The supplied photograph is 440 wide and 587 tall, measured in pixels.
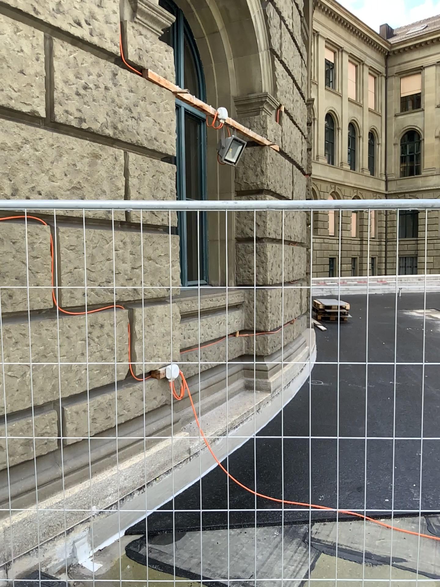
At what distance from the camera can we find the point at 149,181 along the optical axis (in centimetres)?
335

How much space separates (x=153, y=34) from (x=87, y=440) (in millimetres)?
2760

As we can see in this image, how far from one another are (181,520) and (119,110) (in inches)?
103

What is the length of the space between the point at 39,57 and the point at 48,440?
203 cm

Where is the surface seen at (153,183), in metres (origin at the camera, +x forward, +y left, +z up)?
(3.40, 0.47, 0.75)

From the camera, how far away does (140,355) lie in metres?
3.04

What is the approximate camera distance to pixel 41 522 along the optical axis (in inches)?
76.2

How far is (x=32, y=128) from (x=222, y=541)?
8.50 feet

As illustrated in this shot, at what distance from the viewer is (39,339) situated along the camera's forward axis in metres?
2.60

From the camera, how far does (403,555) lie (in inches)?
112

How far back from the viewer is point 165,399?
3.53 m

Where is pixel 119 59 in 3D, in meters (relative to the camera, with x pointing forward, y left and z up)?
(3.06, 0.64, 1.45)

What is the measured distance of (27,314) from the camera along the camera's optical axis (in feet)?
7.48

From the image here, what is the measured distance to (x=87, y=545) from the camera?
2811 mm

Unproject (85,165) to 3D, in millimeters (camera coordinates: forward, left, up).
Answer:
(2820, 784, 729)

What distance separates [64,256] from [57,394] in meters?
0.74

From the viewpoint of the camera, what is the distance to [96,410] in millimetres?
2986
